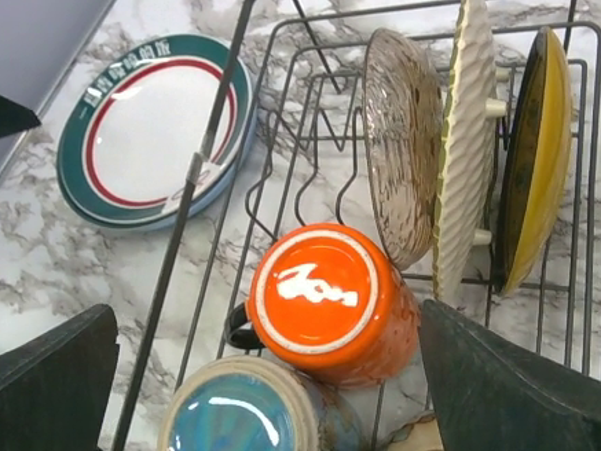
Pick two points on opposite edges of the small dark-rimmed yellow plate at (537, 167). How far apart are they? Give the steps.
Real size ≈ 12.5 cm
Opposite edges: (516, 286), (558, 37)
Size in pixels = √((558 - 516)² + (286 - 37)²) = 253 px
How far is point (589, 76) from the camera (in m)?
0.39
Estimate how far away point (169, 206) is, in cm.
45.1
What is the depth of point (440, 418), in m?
0.13
